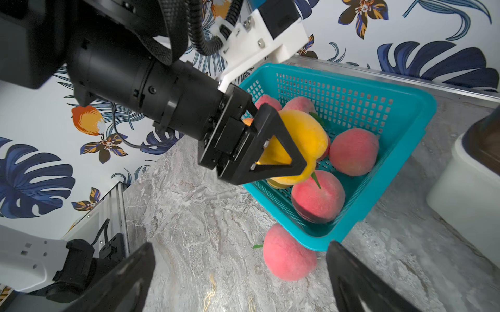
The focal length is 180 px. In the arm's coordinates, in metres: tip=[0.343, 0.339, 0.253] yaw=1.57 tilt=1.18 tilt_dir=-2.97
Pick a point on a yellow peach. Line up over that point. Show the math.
Yellow peach: pixel (305, 130)
Spot straight below the gripper: (302, 287)
Error right in the picture ≈ 0.052 m
Error up in the picture ≈ 0.119 m
Picture right, in the arm's axes = (cos(yaw), sin(yaw)) = (cos(1.57), sin(1.57)) = (0.001, 1.000)
Picture up, in the arm's axes = (-sin(yaw), cos(yaw)) = (-1.000, 0.001)
Move = error right × picture right + error up × picture up = 0.052 × (0.001, 1.000) + 0.119 × (-1.000, 0.001) = (-0.119, 0.052) m
Goal = tip + move = (0.343, 0.339) + (-0.119, 0.052) = (0.224, 0.391) m
Length of the move = √((-0.119)² + 0.052²) = 0.130 m
Already lined up (within 0.02 m)? 0.130 ≥ 0.02, so no
